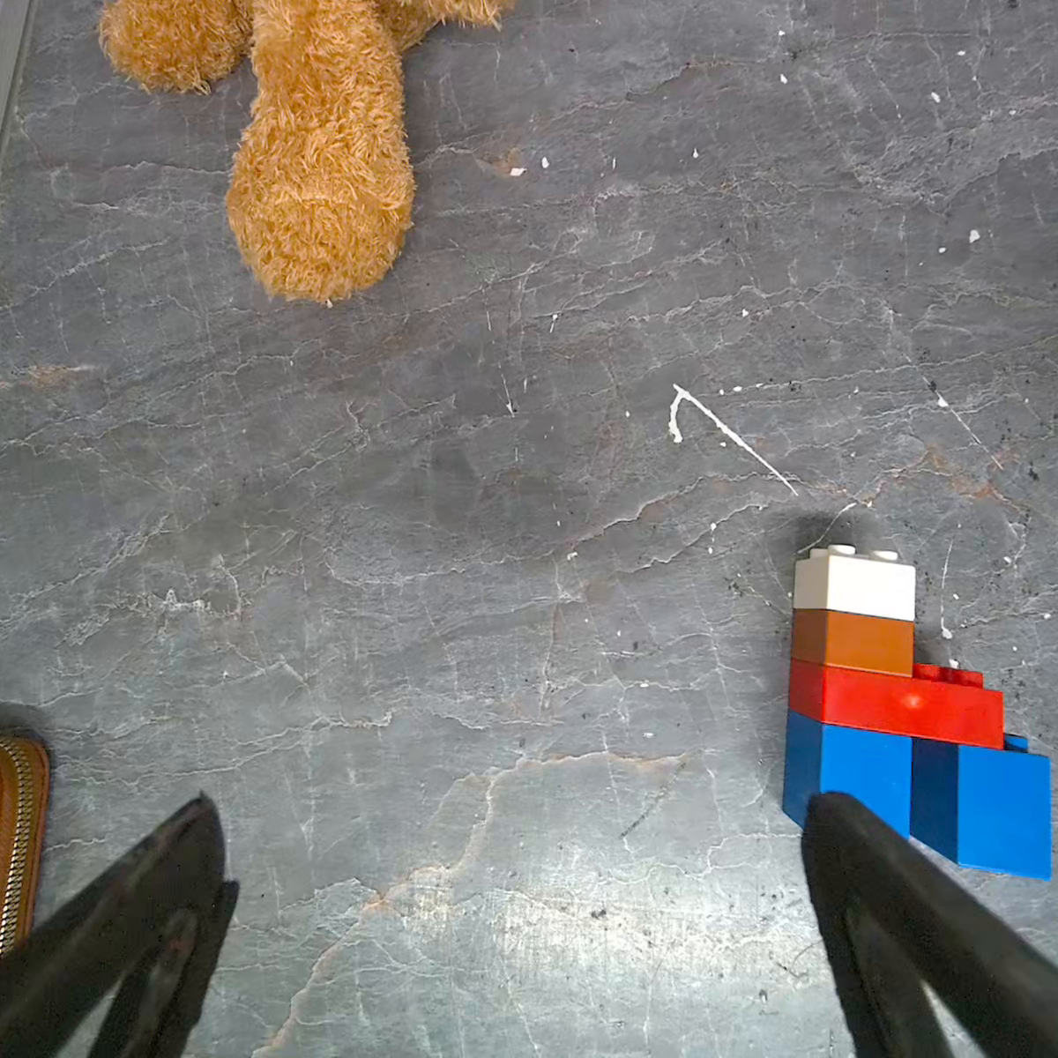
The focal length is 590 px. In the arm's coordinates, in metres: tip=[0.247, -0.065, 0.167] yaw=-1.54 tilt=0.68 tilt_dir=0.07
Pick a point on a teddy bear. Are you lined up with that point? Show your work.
Teddy bear: at (324, 182)
Spot straight below the gripper: (535, 717)
Error right in the image ≈ -0.077 m
Error up in the image ≈ 0.192 m
Image right, in the arm's axes = (cos(yaw), sin(yaw)) = (cos(-1.54), sin(-1.54)) = (0.031, -1.000)
Image up, in the arm's axes = (-sin(yaw), cos(yaw)) = (1.000, 0.031)
Move = error right × image right + error up × image up = -0.077 × (0.031, -1.000) + 0.192 × (1.000, 0.031) = (0.190, 0.083) m
New position = tip + move = (0.247, -0.065) + (0.190, 0.083) = (0.437, 0.018) m
Length of the move = √(0.190² + 0.083²) = 0.207 m
Lined up (within 0.02 m)? 0.207 ≥ 0.02, so no
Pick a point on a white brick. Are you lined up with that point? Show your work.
White brick: at (848, 582)
Spot straight below the gripper: (535, 717)
Error right in the image ≈ 0.119 m
Error up in the image ≈ 0.049 m
Image right, in the arm's axes = (cos(yaw), sin(yaw)) = (cos(-1.54), sin(-1.54)) = (0.031, -1.000)
Image up, in the arm's axes = (-sin(yaw), cos(yaw)) = (1.000, 0.031)
Move = error right × image right + error up × image up = 0.119 × (0.031, -1.000) + 0.049 × (1.000, 0.031) = (0.053, -0.117) m
New position = tip + move = (0.247, -0.065) + (0.053, -0.117) = (0.300, -0.182) m
Length of the move = √(0.053² + (-0.117)²) = 0.128 m
Lined up (within 0.02 m)? 0.128 ≥ 0.02, so no
